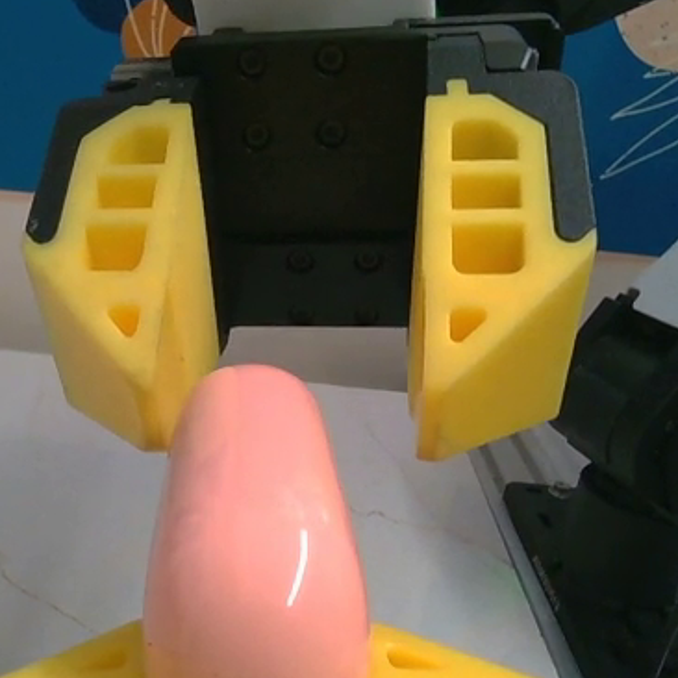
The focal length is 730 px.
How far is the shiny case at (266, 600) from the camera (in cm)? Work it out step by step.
Actual size ~ 2.0 cm
Edge pixels: (145, 600), (365, 600)
Size in the image = 365 - 145 = 220 px
Depth = focal length * actual size / size in the image = 730 * 2.0 / 220 = 6.6 cm
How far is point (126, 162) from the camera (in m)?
0.134
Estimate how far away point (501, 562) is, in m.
0.410
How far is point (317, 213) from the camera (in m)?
0.164
